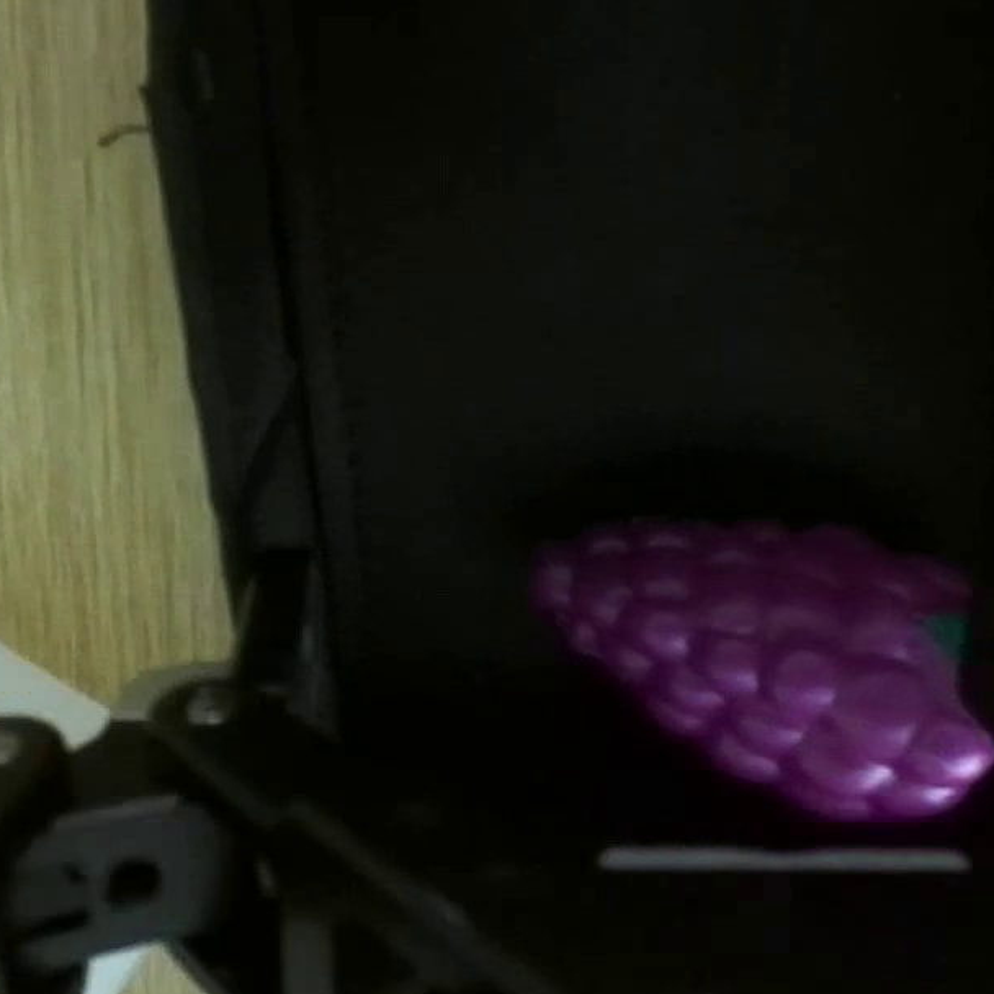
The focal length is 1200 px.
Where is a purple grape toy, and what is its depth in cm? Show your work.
Position in the image: (754, 620)
Endpoints: (765, 523), (765, 785)
Apparent size = 785 - 523 = 262 px
Physical size ≈ 4.2 cm
Depth = focal length * physical size / apparent size = 1200 * 4.2 / 262 = 19.2 cm
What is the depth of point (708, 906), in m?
0.088
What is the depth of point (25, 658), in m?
0.238
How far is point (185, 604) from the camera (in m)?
0.234
